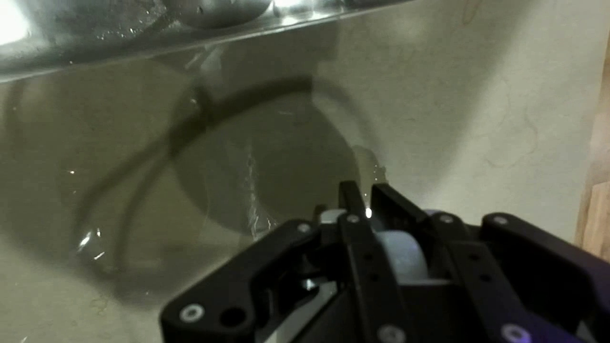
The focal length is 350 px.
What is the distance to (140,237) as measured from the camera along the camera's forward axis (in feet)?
0.728

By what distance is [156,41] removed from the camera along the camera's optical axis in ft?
1.113

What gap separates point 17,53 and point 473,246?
41.2 cm

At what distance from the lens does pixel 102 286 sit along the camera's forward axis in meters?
0.230

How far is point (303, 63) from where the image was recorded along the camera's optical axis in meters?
0.197

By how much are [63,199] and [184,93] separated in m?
0.096

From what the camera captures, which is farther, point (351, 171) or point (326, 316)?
point (351, 171)

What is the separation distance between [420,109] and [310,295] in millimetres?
144

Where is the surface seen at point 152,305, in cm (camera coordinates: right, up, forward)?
(-10.8, -9.2, 24.2)

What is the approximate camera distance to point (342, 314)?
86mm

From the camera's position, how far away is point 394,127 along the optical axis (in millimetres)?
221

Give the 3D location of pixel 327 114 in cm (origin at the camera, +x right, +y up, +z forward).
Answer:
(1.2, 3.5, 21.1)

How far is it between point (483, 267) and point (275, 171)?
0.145 m

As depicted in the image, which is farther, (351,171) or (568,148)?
(568,148)

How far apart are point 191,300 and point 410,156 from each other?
17.9 centimetres

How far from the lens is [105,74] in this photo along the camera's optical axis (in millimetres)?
183

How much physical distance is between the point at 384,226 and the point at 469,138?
4.41 inches

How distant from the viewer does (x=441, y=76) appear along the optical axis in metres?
0.214

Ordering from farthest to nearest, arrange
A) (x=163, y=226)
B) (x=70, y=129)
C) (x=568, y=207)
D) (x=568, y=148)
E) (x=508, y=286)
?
(x=568, y=207) → (x=568, y=148) → (x=163, y=226) → (x=70, y=129) → (x=508, y=286)

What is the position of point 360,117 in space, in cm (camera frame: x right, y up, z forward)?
(3.3, 3.4, 21.5)

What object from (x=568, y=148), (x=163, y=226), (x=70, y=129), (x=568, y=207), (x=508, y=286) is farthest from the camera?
(x=568, y=207)

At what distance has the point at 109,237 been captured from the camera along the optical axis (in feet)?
0.716

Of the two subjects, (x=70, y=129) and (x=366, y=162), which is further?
(x=366, y=162)
